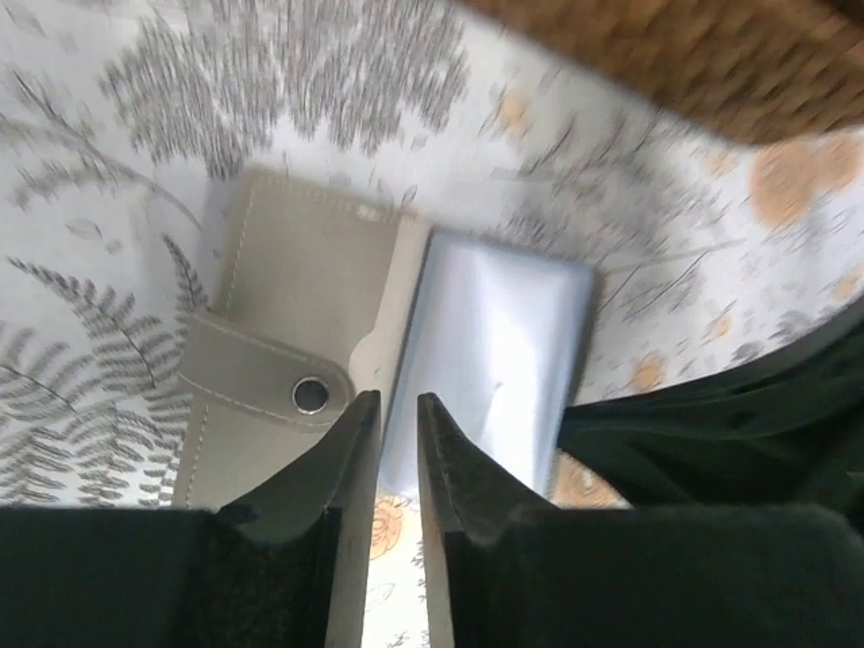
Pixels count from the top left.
To centre the card holder at pixel [296, 340] by trimming the frame, which side should I trim, right or left? Answer: right
In a left-to-right mirrored copy of this picture, which half holds the part of the wicker basket at pixel [772, 68]: right or left? Answer: left
If the goal is to get the wicker basket at pixel [772, 68] nearer the photo's vertical midline, should I tap its right or left side? Answer: right
